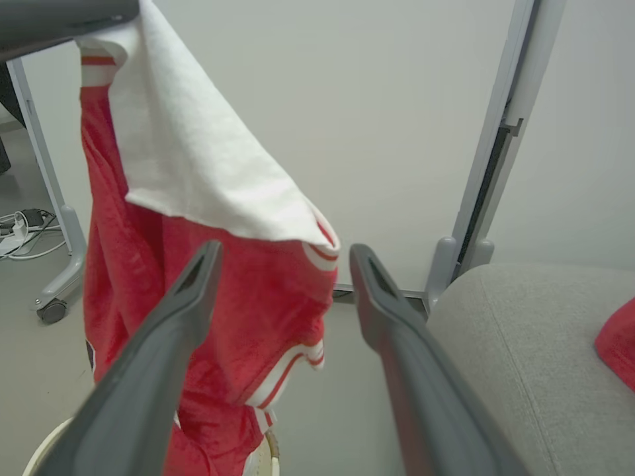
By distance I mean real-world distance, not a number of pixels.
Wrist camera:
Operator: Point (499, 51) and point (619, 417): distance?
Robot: 555 mm.
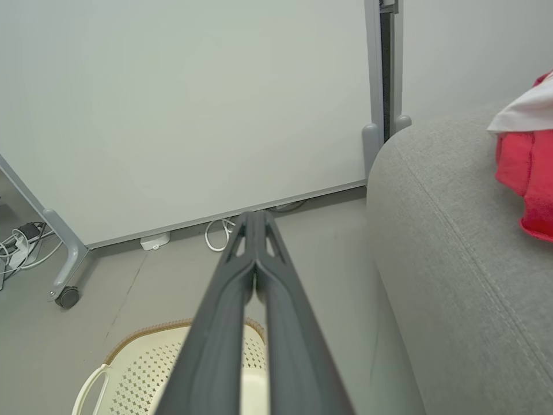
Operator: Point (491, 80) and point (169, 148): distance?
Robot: 793 mm.
